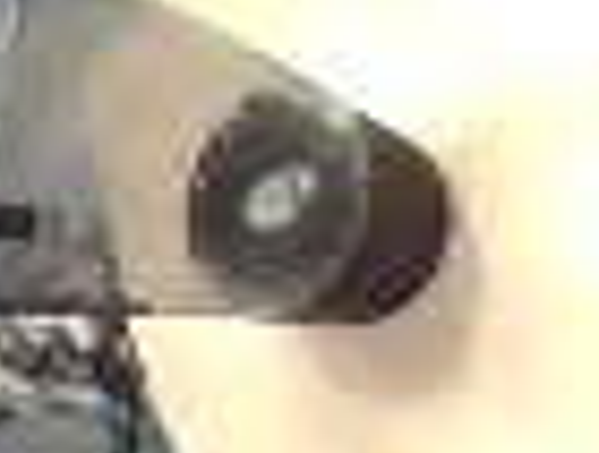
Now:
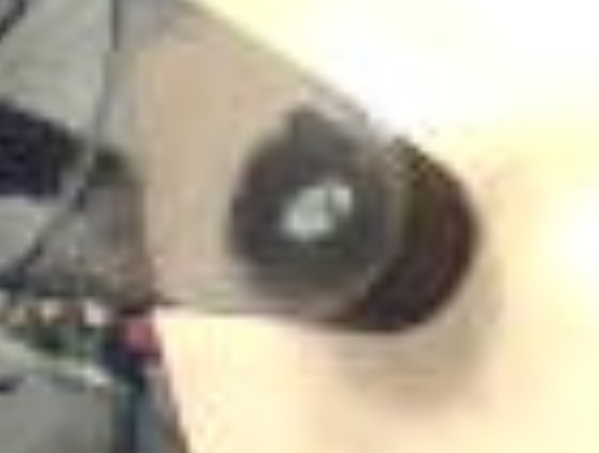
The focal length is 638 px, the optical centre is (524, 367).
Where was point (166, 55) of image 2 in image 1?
[108, 52]
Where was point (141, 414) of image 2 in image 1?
[140, 433]
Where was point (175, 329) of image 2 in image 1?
[152, 338]
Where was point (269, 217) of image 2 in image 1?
[232, 212]
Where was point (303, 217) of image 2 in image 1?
[266, 208]
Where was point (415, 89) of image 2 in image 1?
[377, 70]
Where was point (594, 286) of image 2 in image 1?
[580, 255]
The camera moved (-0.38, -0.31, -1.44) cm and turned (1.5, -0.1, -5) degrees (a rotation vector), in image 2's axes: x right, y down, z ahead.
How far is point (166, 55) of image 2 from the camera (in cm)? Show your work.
In image 1: (108, 52)
Lens distortion: too large to triangulate
Depth by eye: about 16.0 cm
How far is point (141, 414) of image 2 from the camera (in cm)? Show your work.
In image 1: (140, 433)
Lens distortion: too large to triangulate
Depth by eye: about 136.8 cm
